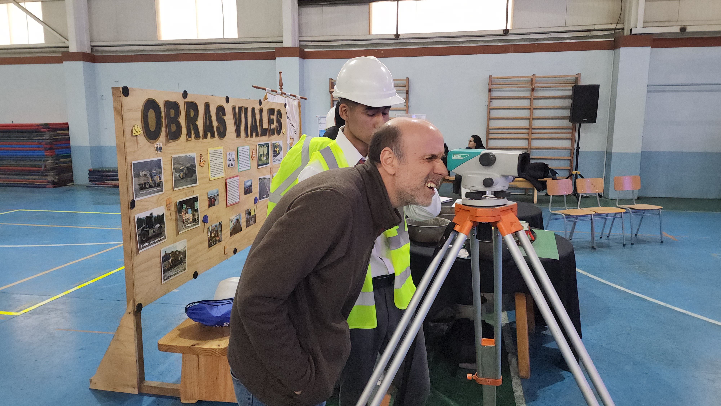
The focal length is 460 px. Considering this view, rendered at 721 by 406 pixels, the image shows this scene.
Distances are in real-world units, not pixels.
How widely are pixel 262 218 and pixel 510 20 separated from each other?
8156mm

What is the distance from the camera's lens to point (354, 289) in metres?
1.30

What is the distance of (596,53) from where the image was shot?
959 centimetres

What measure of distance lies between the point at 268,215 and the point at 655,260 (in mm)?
5643

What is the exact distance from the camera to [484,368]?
6.15 ft

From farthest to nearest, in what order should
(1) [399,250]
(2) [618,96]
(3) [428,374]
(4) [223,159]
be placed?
(2) [618,96], (4) [223,159], (3) [428,374], (1) [399,250]

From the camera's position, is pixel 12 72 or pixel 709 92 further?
pixel 12 72

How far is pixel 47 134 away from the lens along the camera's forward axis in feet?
36.9

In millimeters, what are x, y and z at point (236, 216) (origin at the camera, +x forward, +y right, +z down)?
(3695, -1002, 113)

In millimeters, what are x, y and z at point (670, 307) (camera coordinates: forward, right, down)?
(4066, 2768, 934)

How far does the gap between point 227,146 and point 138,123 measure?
104 centimetres

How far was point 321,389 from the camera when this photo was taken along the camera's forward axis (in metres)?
1.19

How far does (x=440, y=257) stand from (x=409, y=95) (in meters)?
9.38

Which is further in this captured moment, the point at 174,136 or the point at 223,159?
the point at 223,159

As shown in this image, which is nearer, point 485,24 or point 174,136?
point 174,136

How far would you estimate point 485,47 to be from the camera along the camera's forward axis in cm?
998

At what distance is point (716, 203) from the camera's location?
917 cm

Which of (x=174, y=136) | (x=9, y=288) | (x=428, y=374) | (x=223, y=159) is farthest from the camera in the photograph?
(x=9, y=288)

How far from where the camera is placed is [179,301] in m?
4.32

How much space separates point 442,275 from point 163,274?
1972mm

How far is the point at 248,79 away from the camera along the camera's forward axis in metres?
11.1

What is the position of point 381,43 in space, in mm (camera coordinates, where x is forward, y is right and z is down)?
(10477, 482, -3670)

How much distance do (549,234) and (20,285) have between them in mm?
5088
